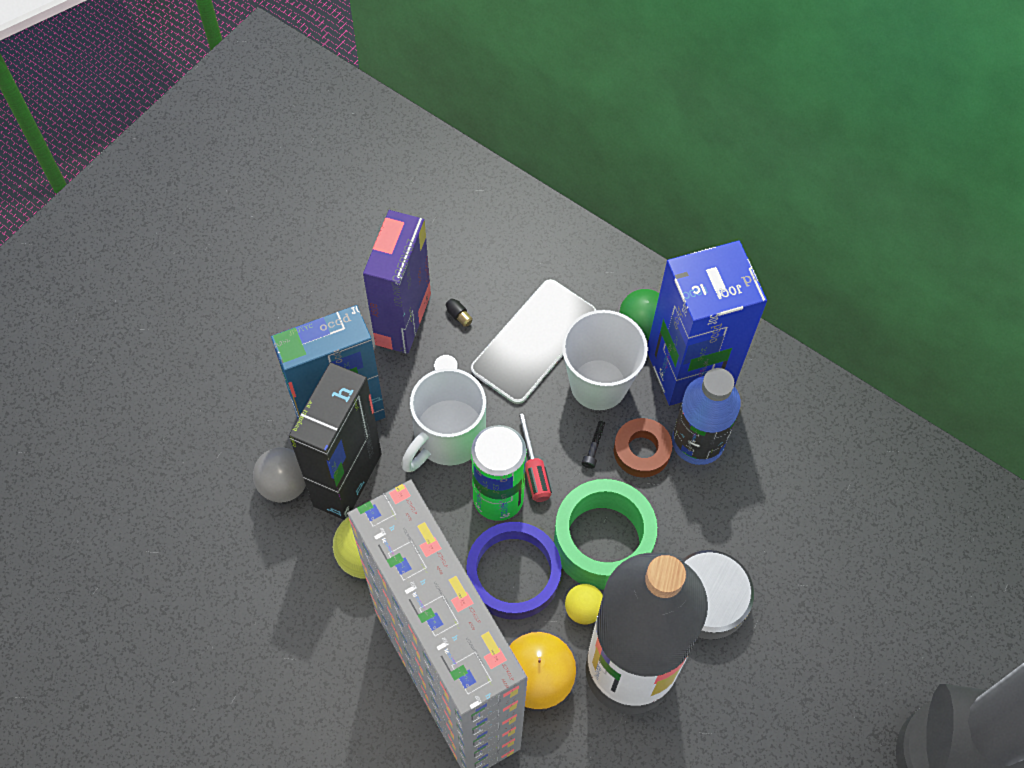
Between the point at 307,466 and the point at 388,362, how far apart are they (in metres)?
0.222

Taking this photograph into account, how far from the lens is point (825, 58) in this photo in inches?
53.93

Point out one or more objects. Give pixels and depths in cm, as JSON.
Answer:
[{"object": "mug", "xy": [445, 413], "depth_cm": 142.7}, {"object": "box", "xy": [398, 281], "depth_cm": 132.3}]

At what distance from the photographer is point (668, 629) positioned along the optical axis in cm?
106.7

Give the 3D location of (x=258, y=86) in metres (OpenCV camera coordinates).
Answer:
(-0.312, -0.366, 1.622)

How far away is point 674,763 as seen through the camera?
4.174ft

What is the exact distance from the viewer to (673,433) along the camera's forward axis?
1.409 metres

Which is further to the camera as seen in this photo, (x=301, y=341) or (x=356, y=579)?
(x=356, y=579)

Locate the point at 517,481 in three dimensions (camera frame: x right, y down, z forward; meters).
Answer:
(0.005, 0.096, 1.294)

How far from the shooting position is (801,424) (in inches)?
56.35

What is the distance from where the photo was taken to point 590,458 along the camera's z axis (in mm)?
1394

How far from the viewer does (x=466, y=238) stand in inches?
60.22

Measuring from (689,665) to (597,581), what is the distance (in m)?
0.123

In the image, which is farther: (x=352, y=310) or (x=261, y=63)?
(x=261, y=63)

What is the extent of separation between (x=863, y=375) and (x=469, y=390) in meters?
0.646

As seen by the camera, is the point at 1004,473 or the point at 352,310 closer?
the point at 352,310

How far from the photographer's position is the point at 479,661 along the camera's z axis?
3.336 ft

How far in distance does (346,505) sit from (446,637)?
0.355m
